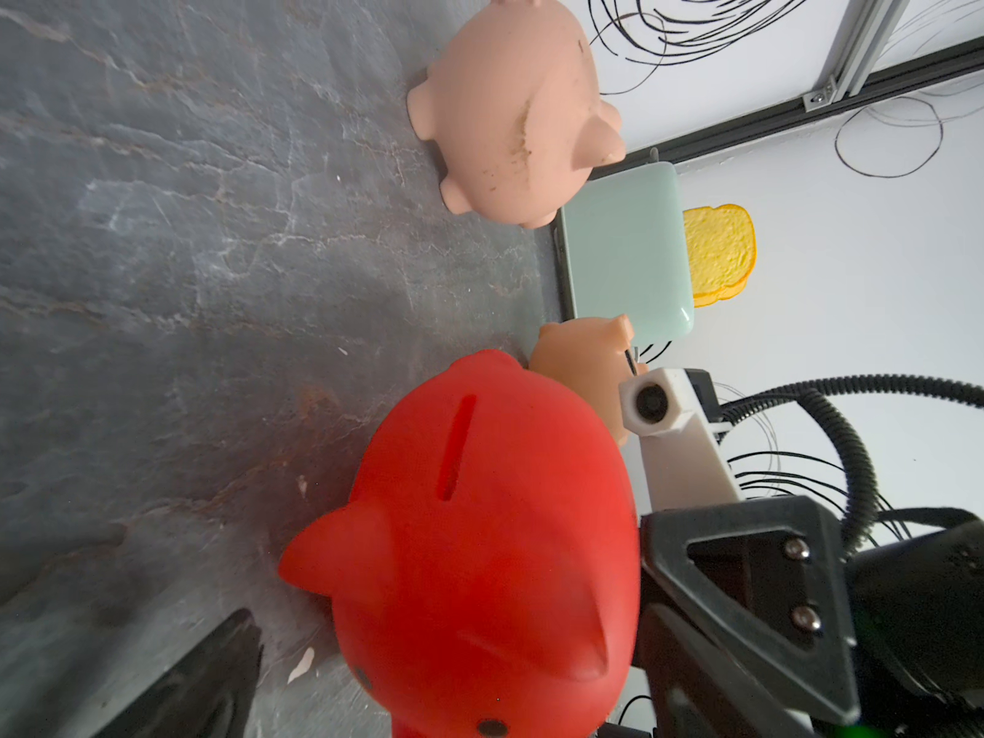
To point right at the red piggy bank @ column 474, row 562, the image-frame shift for the gripper is up.
With the gripper as reference, the pale pink piggy bank @ column 519, row 121 sits to the right.
Along where the gripper points, the separation between its tips and the pale pink piggy bank @ column 519, row 121 is 19.3 cm.
Measured left/right from the fingertips, the red piggy bank @ column 474, row 562 sits 0.5 cm to the right.
